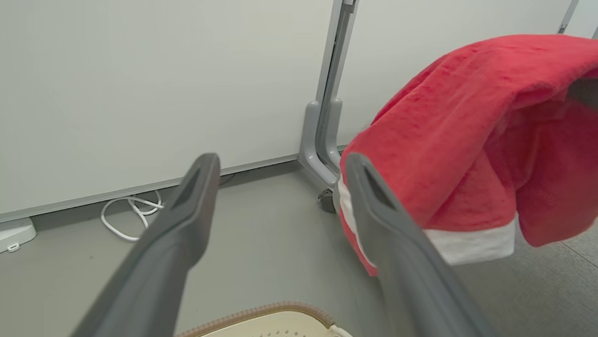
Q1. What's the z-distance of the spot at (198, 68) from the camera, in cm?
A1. 66.1 cm

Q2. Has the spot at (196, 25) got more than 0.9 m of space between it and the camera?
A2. nope

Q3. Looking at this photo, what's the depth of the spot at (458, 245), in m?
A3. 0.201 m

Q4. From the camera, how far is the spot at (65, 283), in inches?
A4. 24.2 in

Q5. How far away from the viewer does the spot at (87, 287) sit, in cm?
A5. 61.4 cm

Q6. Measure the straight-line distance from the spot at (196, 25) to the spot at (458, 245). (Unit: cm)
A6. 59.3 cm

